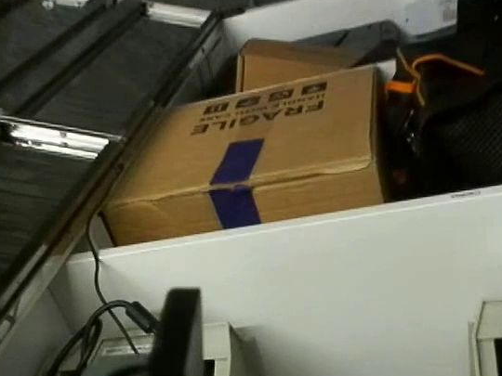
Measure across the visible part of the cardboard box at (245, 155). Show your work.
Actual size: about 32.7 cm
Edge pixels: (124, 175), (376, 135)
Apparent size = sqrt((376 - 124)^2 + (175 - 135)^2) = 255 px
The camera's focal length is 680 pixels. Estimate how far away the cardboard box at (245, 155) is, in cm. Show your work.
Distance = focal length * actual size / apparent size = 680 * 32.7 / 255 = 87.2 cm
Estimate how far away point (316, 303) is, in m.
0.74
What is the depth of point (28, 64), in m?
1.07
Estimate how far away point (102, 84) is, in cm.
103.9
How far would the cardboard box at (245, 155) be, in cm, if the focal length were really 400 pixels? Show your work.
Distance = focal length * actual size / apparent size = 400 * 32.7 / 255 = 51.3 cm
